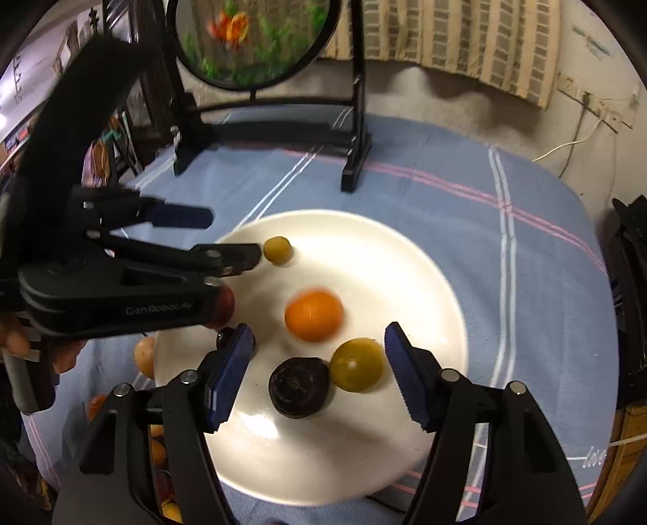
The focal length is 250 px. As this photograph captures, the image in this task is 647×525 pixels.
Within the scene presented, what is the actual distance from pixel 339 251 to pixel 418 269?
77mm

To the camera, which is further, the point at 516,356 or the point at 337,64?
the point at 337,64

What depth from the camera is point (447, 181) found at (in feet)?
0.977

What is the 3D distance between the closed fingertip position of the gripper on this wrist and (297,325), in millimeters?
57

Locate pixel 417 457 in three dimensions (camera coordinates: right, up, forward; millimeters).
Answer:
(63, -125, 115)

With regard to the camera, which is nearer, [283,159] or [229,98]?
[283,159]

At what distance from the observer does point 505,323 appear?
0.178 m

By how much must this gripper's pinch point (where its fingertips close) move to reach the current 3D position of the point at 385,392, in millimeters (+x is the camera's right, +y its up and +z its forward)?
(49, -61, 37)

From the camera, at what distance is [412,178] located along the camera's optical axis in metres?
0.312

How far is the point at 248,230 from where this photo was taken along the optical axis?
24.3 cm

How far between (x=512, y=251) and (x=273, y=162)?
1.194ft

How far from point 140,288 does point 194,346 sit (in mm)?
154

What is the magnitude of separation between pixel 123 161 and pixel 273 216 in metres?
2.174

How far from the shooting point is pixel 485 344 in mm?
172

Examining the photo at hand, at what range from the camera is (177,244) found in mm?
283

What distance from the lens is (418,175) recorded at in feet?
1.031

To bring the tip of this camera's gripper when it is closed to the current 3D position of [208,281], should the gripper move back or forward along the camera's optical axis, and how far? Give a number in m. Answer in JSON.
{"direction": "back", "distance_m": 0.035}

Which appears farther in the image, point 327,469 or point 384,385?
point 384,385

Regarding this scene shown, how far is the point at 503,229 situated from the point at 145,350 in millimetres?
405

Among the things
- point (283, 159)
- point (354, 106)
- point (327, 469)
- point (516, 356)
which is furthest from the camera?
point (283, 159)

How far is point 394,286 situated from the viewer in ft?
0.699

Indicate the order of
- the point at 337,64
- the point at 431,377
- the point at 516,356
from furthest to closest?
the point at 337,64, the point at 516,356, the point at 431,377

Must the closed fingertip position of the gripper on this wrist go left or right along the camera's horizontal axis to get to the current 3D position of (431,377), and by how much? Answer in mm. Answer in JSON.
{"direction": "right", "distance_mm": 39}

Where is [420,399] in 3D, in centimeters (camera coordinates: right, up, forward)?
(3.4, -4.7, 7.1)

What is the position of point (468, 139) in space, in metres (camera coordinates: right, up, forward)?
(0.279, 0.234, 0.366)

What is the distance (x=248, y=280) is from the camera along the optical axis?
9.28 inches

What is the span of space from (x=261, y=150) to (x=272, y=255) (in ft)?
0.878
